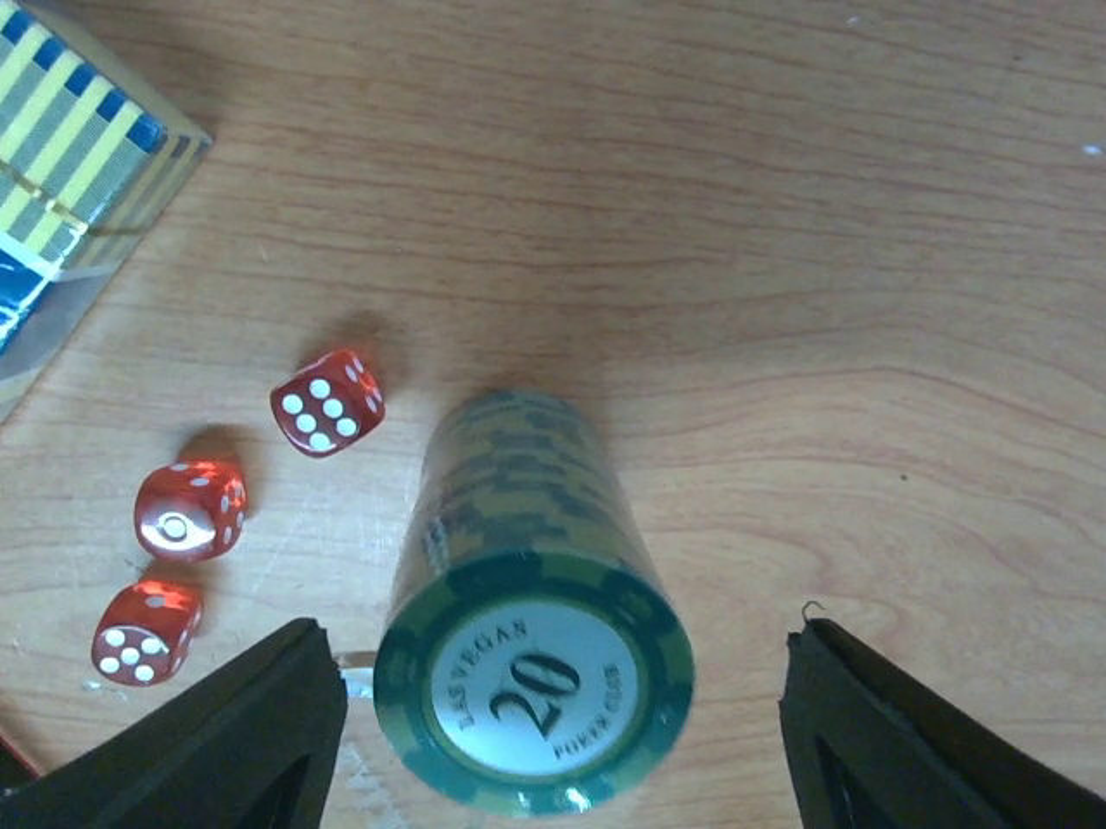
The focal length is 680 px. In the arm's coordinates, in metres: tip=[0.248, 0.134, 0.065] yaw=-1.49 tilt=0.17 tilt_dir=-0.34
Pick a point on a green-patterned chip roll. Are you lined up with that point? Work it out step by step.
Green-patterned chip roll: at (536, 677)
Spot straight below the gripper: (561, 653)
Error right in the picture ≈ -0.004 m
Error up in the picture ≈ 0.005 m, ignoring height (the point only appears below the landing spot because of the viewpoint)
Picture right, in the arm's axes = (cos(yaw), sin(yaw)) = (cos(-1.49), sin(-1.49)) = (0.081, -0.997)
Picture up, in the arm's axes = (-sin(yaw), cos(yaw)) = (0.997, 0.081)
Move = error right * picture right + error up * picture up = -0.004 * (0.081, -0.997) + 0.005 * (0.997, 0.081) = (0.005, 0.004) m
Goal = tip + move = (0.248, 0.134) + (0.005, 0.004) = (0.253, 0.138) m
Length of the move = sqrt(0.005^2 + 0.004^2) = 0.006 m
Lined up (within 0.02 m)? 0.006 < 0.02, so yes
